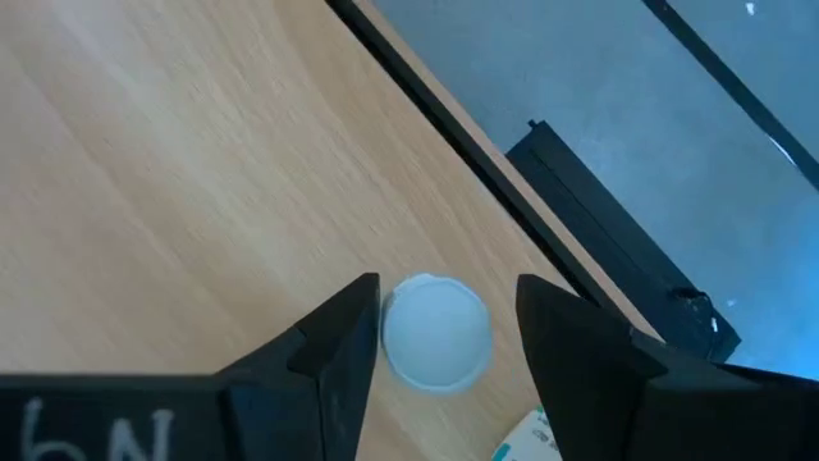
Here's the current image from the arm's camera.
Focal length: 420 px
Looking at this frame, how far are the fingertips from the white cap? About 1.5 centimetres.
